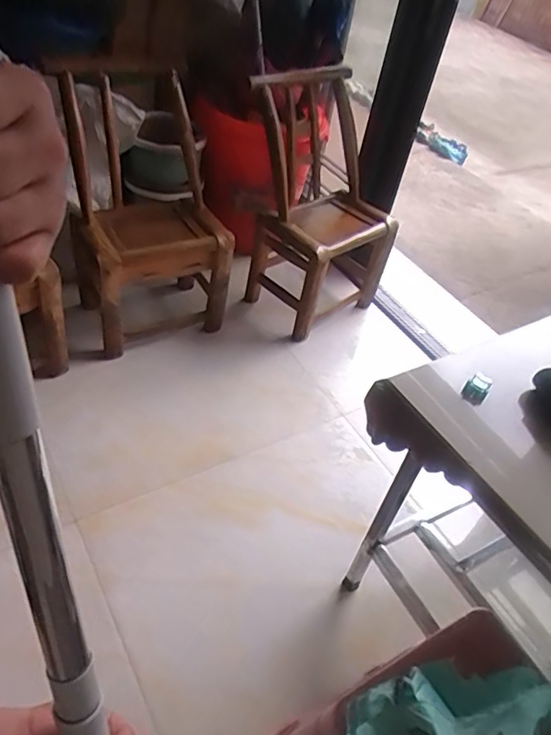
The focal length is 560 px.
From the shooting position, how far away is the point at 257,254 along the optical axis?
1.759m

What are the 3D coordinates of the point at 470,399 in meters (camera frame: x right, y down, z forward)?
(0.284, 0.047, 0.808)

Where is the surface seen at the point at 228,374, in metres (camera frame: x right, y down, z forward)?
(-0.137, 0.020, 1.632)

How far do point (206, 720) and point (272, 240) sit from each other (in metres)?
1.176

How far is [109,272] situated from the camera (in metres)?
1.394

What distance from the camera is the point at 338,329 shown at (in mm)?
1780

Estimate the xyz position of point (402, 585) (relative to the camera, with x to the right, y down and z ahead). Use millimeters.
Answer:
(247, 423, 1080)

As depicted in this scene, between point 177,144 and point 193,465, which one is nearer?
point 193,465

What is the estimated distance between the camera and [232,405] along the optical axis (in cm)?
155.3

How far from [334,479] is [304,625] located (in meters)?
0.359

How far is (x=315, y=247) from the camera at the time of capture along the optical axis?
4.963 ft

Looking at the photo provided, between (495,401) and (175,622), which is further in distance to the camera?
(175,622)

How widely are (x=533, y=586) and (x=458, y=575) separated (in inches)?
17.39

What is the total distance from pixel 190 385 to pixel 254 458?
0.987 ft

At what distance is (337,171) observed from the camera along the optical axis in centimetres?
188.7

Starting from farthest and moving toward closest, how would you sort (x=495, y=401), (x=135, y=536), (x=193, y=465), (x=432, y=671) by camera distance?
1. (x=193, y=465)
2. (x=135, y=536)
3. (x=495, y=401)
4. (x=432, y=671)

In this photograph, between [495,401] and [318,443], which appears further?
[318,443]

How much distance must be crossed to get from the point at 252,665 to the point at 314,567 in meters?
0.234

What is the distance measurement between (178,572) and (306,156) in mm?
1268

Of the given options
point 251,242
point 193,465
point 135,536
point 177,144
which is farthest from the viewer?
point 251,242

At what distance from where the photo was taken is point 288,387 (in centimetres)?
162.3

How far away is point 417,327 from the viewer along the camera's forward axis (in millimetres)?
1787

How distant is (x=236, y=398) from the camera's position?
5.144ft
